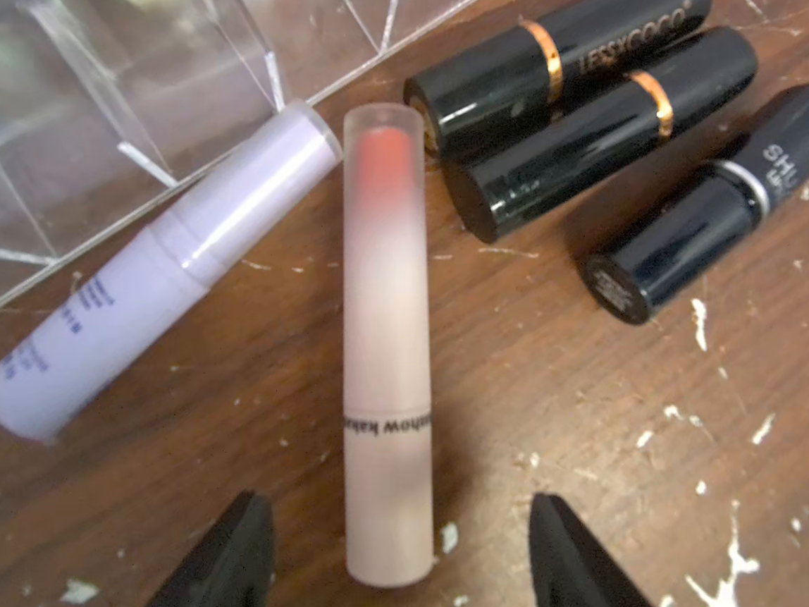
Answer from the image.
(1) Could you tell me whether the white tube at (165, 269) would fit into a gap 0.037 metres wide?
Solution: Yep
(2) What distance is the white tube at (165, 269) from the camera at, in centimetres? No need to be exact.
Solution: About 10 centimetres.
